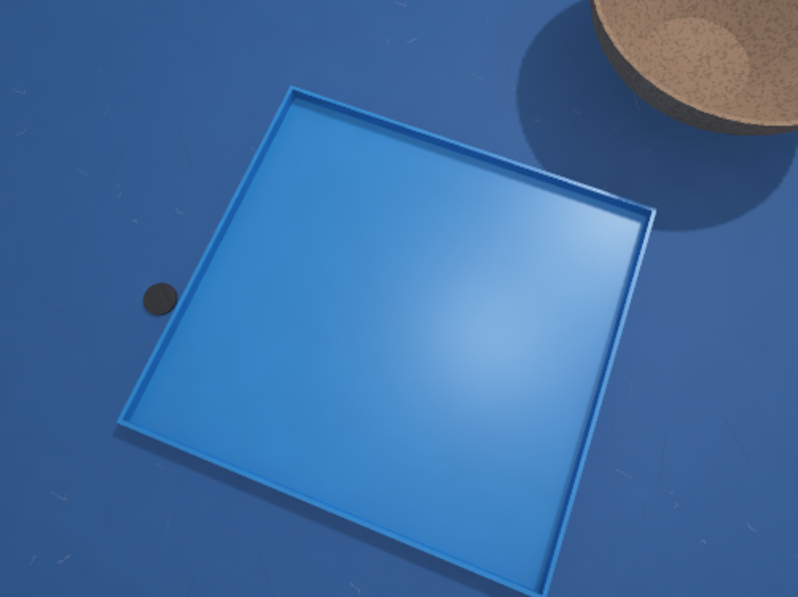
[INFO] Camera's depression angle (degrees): 75 deg
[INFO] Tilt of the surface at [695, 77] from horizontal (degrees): 0 deg
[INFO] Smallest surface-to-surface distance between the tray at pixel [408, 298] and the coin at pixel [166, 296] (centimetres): 0.6 centimeters
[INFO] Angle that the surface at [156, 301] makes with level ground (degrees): 0 deg
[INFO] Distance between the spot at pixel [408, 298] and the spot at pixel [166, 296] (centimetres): 13.4 centimeters
